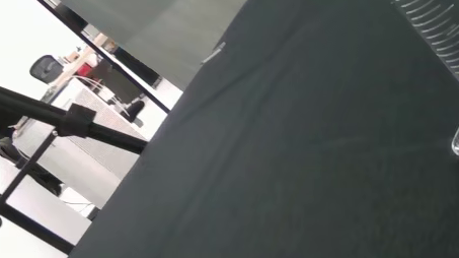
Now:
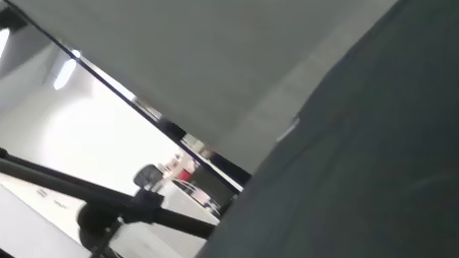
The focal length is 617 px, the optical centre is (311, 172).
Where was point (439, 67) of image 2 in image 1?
[354, 34]
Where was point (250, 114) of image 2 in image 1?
[163, 14]
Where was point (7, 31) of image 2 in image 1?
out of view
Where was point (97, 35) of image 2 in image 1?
out of view
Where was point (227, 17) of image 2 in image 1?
out of view
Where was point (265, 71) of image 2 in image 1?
out of view
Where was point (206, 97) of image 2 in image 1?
out of view
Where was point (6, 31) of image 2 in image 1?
out of view
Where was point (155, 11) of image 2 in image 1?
out of view
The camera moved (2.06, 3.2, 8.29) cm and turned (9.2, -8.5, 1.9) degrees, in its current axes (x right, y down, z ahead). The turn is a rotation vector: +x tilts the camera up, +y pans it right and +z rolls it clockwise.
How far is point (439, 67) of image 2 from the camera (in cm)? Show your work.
Same point in image 1: (354, 34)
Lens distortion: small
Without the rotation = (354, 34) rotated by (-9.2, 8.5, -1.9) degrees = (443, 131)
Parallax in y = 131 - 67 = 64 px
Pixels from centre = 131 - 172 = -41 px
Depth = (focal length * move down - pixels from centre * move ahead) / parallax = (617 * 3.2 - (-41) * 8.29) / 64 = (1974.4 - (-339.89)) / 64 = 2314.29 / 64 = 36.2 cm
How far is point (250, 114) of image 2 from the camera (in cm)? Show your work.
Same point in image 1: (163, 14)
Lens distortion: small
Without the rotation = (163, 14) rotated by (-9.2, 8.5, -1.9) degrees = (257, 122)
Parallax in y = 122 - 114 = 8 px, too small to triangulate
Depth by eye ~ 239.8 cm
